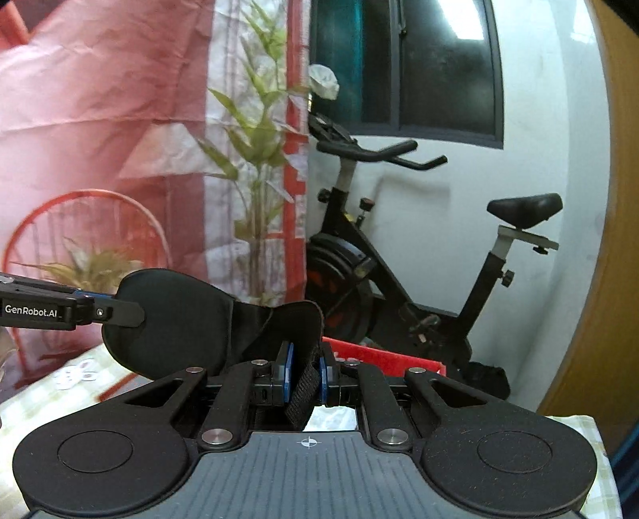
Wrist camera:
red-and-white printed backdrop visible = True
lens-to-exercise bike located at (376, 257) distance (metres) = 1.025
